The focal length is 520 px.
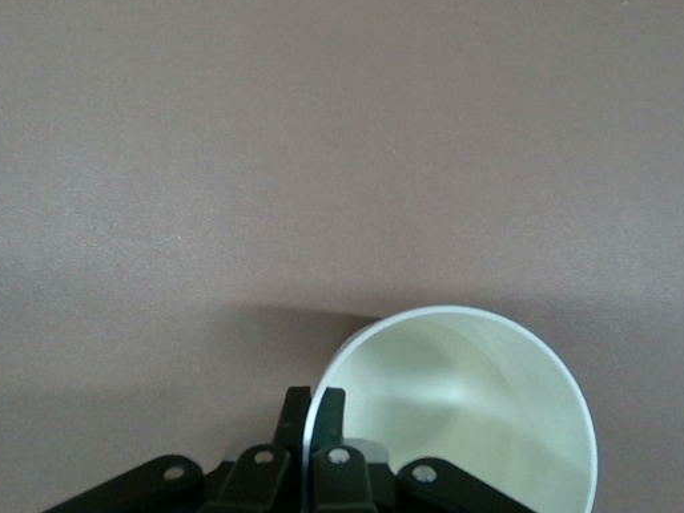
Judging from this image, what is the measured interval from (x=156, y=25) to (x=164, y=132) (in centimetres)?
4.6

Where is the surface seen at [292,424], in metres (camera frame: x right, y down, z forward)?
(-0.013, 0.045, 0.138)

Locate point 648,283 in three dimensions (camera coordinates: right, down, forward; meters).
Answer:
(0.134, 0.012, 0.222)

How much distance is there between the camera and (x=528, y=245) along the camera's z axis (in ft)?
0.720

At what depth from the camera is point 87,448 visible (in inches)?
7.99

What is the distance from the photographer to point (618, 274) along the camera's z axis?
0.222 m

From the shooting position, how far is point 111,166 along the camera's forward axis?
8.20 inches

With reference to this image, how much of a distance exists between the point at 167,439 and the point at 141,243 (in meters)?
0.078

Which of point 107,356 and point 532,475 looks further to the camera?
point 107,356

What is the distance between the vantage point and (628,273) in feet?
0.728

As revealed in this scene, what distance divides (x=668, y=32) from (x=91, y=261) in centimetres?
27.1

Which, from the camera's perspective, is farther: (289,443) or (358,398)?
(358,398)

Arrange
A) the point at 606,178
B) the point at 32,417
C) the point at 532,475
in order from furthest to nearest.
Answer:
the point at 606,178 → the point at 32,417 → the point at 532,475

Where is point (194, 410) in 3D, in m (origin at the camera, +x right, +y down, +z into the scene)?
(-0.058, 0.061, 0.206)

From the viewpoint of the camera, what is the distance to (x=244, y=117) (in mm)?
213

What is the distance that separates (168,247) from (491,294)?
135 mm

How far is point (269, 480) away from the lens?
11.1cm

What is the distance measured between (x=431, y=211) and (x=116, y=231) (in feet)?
0.424

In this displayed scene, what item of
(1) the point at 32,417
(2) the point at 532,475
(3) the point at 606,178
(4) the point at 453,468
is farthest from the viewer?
(3) the point at 606,178

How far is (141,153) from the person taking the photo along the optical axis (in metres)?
0.209

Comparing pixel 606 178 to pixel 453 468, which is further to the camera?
pixel 606 178

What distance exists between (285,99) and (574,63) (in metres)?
0.129

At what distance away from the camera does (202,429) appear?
8.13 inches
